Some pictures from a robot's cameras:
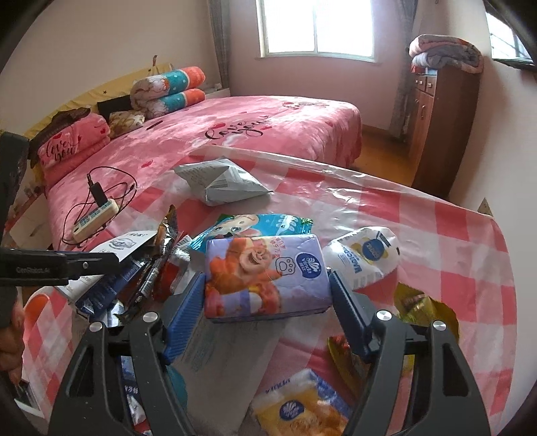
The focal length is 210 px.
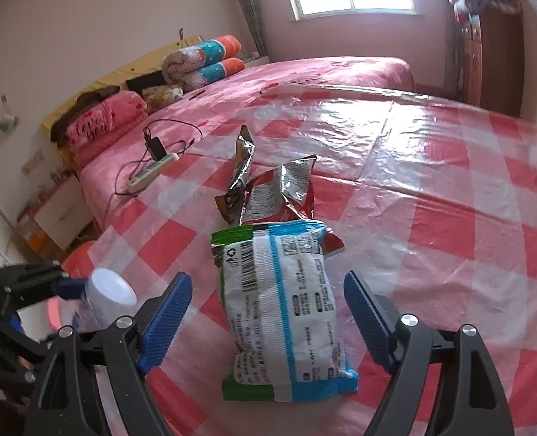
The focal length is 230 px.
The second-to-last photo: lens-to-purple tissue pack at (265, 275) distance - 11 centimetres
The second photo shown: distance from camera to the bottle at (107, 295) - 11 centimetres
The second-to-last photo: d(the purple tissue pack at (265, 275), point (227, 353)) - 6 centimetres
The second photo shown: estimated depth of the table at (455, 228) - 13 centimetres
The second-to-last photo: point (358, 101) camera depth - 187 centimetres
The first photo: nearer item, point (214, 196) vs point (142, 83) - Point (214, 196)
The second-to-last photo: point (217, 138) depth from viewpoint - 73 centimetres
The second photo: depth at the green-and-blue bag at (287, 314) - 10 centimetres
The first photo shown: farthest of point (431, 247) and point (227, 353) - Point (431, 247)
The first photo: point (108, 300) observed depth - 12 centimetres
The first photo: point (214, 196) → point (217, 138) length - 58 centimetres
